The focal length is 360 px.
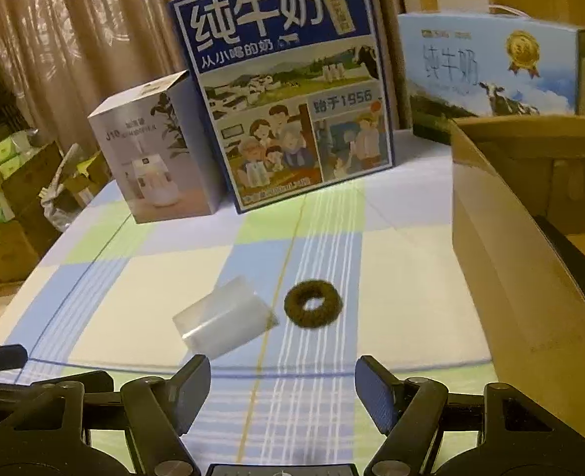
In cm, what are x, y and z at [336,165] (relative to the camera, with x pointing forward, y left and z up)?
(46.9, -5.6, 9.4)

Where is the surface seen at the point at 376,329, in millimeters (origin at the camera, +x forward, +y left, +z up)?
(283, -66, -71)

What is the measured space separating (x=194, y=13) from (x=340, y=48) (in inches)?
6.61

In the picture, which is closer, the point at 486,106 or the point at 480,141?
the point at 480,141

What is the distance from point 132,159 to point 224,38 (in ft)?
0.66

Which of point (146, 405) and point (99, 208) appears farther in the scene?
point (99, 208)

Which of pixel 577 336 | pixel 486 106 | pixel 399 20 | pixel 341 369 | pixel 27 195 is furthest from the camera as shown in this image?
pixel 27 195

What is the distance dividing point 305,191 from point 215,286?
18.0 cm

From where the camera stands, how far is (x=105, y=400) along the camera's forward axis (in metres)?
0.08

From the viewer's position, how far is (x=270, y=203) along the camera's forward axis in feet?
1.56

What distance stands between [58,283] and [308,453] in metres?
0.42

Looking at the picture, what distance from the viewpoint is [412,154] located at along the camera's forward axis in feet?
1.69

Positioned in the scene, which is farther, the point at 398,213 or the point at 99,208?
the point at 99,208

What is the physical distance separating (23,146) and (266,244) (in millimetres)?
1290

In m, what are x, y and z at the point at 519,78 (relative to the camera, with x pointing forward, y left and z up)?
(0.360, -0.273, 0.199)

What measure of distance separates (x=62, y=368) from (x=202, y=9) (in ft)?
1.32

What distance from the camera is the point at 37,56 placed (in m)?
1.30

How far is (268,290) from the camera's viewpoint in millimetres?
349

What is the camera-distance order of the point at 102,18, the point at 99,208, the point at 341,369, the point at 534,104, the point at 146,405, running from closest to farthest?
the point at 146,405
the point at 341,369
the point at 534,104
the point at 99,208
the point at 102,18

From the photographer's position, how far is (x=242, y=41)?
0.36 metres

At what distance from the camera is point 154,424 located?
6.8 centimetres

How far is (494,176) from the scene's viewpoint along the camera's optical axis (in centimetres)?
19.1

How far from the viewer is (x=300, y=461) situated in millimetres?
206
